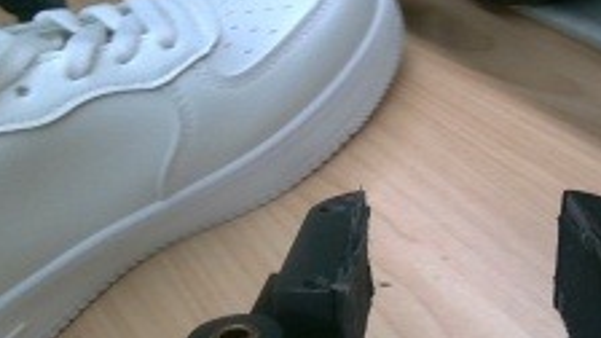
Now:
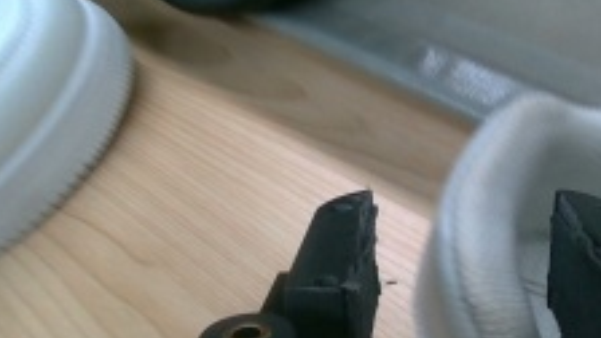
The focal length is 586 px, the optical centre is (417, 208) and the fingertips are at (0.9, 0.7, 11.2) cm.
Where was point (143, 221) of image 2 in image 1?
[406, 196]
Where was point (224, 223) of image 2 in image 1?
[496, 211]
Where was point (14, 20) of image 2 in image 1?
out of view
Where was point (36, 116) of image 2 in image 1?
[326, 76]
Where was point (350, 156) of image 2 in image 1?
out of view
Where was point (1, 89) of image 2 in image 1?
[305, 45]
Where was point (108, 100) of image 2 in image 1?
[381, 73]
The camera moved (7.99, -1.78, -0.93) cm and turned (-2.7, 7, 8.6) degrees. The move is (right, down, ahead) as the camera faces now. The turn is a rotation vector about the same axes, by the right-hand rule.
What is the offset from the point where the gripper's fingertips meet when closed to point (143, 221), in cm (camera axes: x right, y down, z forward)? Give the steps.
Same point in image 1: (406, 196)
Lens distortion: small
With the camera's turn undone = (406, 196) rotated by (2.7, -7, -8.6) degrees = (330, 175)
Disparity in x = 330 − 143 = 187 px
Pixels from centre = 330 − 417 = -87 px
Depth = (focal length × move right − pixels from centre × move ahead) ÷ disparity = (586 × 7.99 − (-87) × (-0.93)) ÷ 187 = (4682.14 − 80.91) ÷ 187 = 4601.23 ÷ 187 = 24.6 cm
Right of the camera = (x − centre x) × depth ÷ focal length = (143 − 417) × 24.6 ÷ 586 = -11.5 cm
Down from the camera = (y − centre y) × depth ÷ focal length = (221 − 208) × 24.6 ÷ 586 = 0.5 cm
Offset = (right, down, depth) − fingertips = (-11.5, 0.5, 24.6) − (0.9, 0.7, 11.2) = (-12.4, -0.2, 13.4) cm
Is that point where the fingertips would close? no
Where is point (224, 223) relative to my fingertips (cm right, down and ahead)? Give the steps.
Same point in image 1: (496, 211)
Lens distortion: small
With the camera's turn undone = (496, 211) rotated by (2.7, -7, -8.6) degrees = (422, 177)
Disparity in x = 422 − 224 = 198 px
Pixels from centre = 422 − 417 = 5 px
Depth = (focal length × move right − pixels from centre × move ahead) ÷ disparity = (586 × 7.99 − 5 × (-0.93)) ÷ 198 = (4682.14 − (-4.65)) ÷ 198 = 4686.79 ÷ 198 = 23.7 cm
Right of the camera = (x − centre x) × depth ÷ focal length = (224 − 417) × 23.7 ÷ 586 = -7.8 cm
Down from the camera = (y − centre y) × depth ÷ focal length = (223 − 208) × 23.7 ÷ 586 = 0.6 cm
Offset = (right, down, depth) − fingertips = (-7.8, 0.6, 23.7) − (0.9, 0.7, 11.2) = (-8.7, -0.1, 12.5) cm
Is that point where the fingertips would close? no
